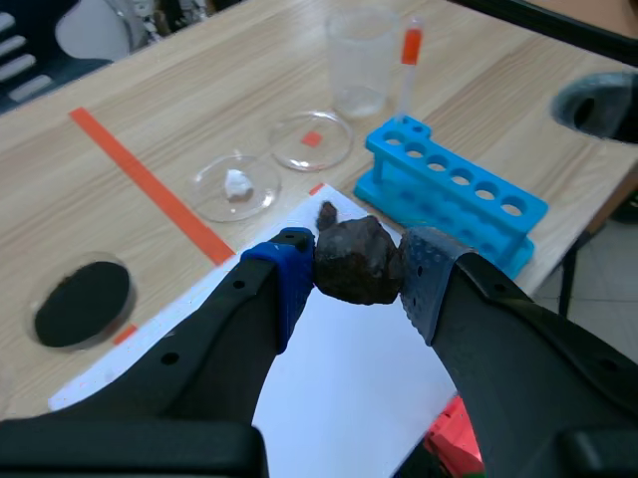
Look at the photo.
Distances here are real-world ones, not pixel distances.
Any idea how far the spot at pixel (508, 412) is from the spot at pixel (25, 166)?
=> 52.0 centimeters
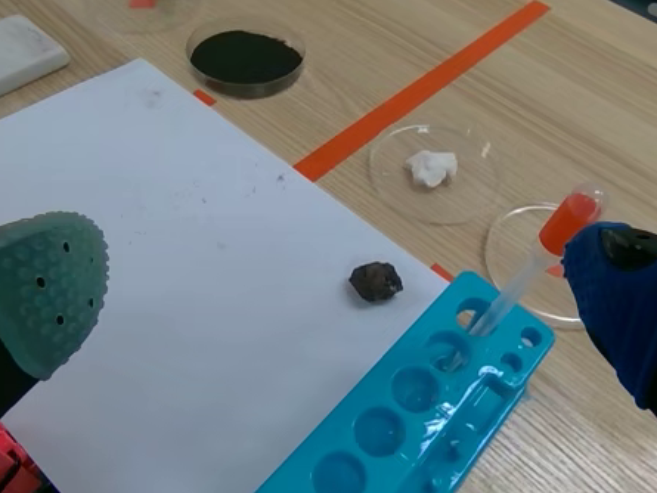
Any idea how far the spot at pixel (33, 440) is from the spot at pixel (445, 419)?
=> 19.2 centimeters
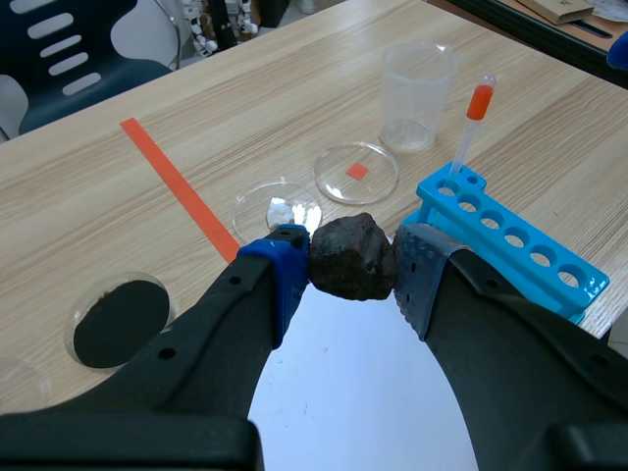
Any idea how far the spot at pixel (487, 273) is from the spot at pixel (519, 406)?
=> 3.4 centimeters
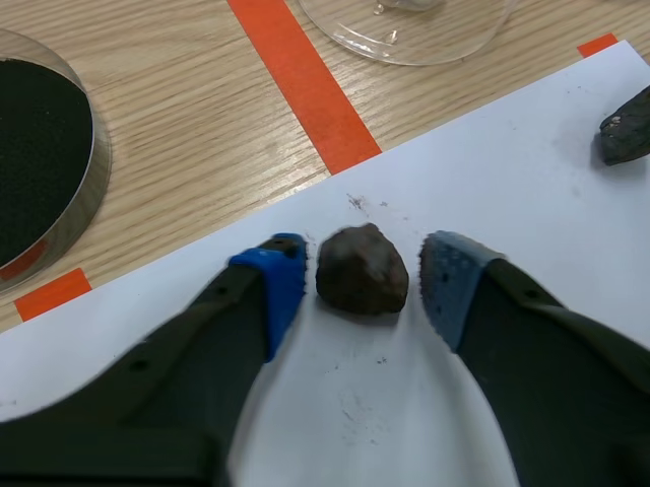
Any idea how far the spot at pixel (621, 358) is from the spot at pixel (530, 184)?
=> 8.3 centimeters
